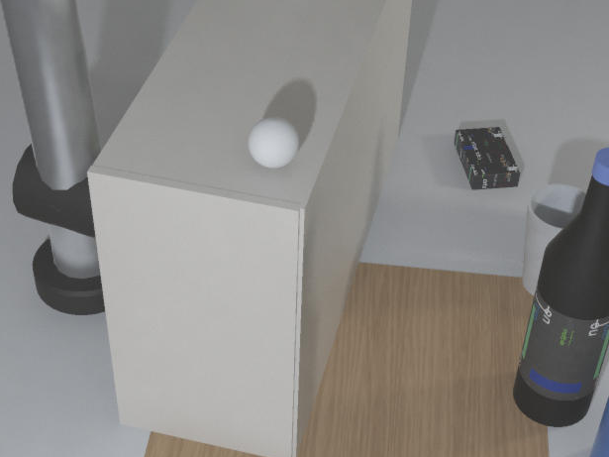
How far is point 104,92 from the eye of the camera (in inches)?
58.76

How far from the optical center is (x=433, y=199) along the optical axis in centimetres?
134.7

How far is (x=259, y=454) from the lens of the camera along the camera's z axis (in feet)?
3.479

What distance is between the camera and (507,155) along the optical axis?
1378mm

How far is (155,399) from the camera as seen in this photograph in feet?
3.431

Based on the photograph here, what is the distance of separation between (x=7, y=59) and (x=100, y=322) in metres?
0.523

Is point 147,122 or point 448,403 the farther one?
point 448,403

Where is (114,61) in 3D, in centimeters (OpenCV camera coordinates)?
(-26.0, -22.7, 154.7)

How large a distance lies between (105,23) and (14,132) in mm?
273

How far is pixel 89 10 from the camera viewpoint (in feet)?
5.395

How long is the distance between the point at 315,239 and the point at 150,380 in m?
0.221

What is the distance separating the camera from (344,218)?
1.076 metres

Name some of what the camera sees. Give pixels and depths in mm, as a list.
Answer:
- bottle (575, 303): 986 mm
- ball (273, 142): 860 mm
- box (486, 158): 1373 mm

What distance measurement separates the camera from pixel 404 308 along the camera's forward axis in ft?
3.969

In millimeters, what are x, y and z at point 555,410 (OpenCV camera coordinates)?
(239, 174, 1080)

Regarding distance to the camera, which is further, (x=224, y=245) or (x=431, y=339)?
(x=431, y=339)

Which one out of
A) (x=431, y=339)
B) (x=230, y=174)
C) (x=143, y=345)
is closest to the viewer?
(x=230, y=174)

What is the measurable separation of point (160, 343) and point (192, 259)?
4.54 inches
